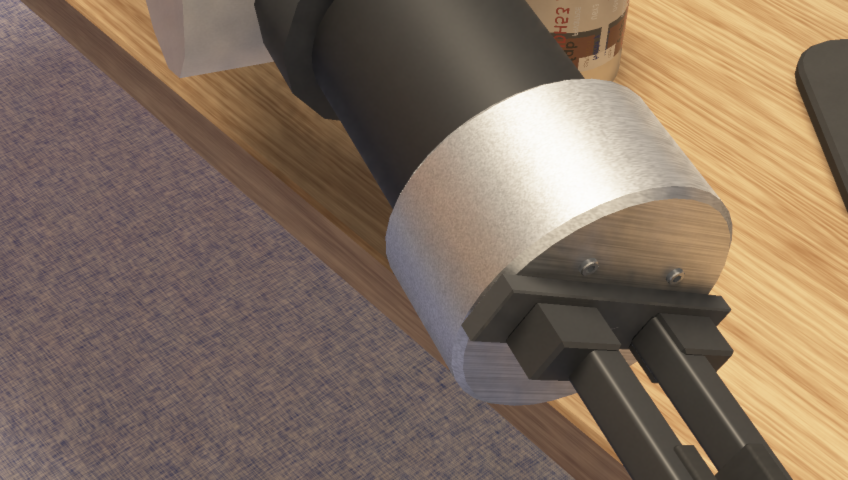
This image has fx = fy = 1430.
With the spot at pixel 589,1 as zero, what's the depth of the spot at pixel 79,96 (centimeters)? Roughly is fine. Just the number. 136
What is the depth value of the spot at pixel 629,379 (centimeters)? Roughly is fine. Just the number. 33
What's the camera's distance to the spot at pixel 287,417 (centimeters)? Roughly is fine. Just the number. 154
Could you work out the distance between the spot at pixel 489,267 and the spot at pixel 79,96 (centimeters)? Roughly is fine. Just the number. 169
